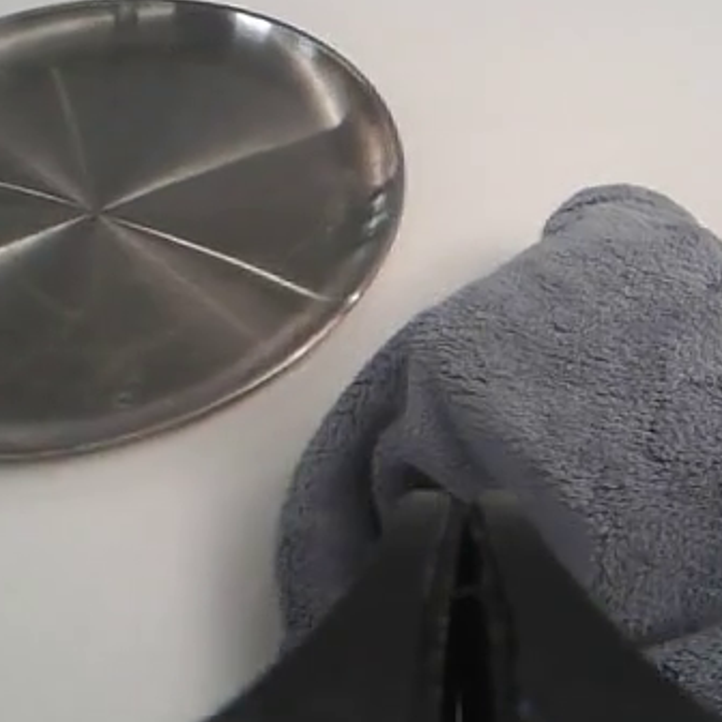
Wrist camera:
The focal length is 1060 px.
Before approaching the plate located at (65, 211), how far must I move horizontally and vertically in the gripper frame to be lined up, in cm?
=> Left by 16.2 cm; down by 3.8 cm
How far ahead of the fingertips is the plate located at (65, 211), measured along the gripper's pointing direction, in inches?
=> About 13.6 in
